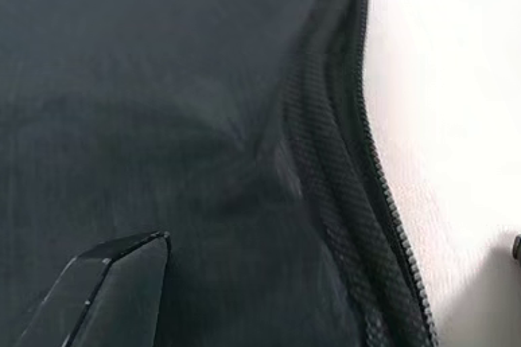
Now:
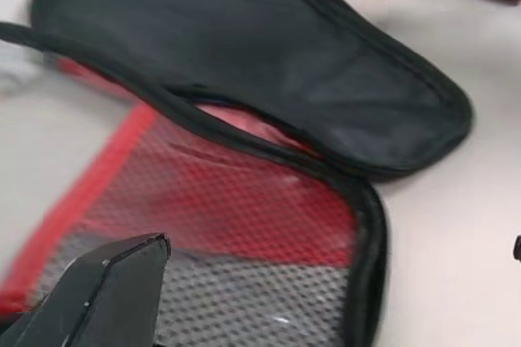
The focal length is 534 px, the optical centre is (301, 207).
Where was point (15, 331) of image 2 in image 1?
on the gripper
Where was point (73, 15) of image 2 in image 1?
out of view
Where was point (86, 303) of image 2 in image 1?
on the gripper
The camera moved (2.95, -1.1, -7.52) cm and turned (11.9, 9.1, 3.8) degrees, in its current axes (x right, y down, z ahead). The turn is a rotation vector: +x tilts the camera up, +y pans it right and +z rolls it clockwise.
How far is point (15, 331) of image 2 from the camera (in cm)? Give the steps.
Match in image 1: it moves with the camera, so can't triangulate
Depth ≈ 6.6 cm
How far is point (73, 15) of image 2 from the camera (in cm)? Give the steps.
Match in image 1: out of view, so can't triangulate
Depth ≈ 30.0 cm
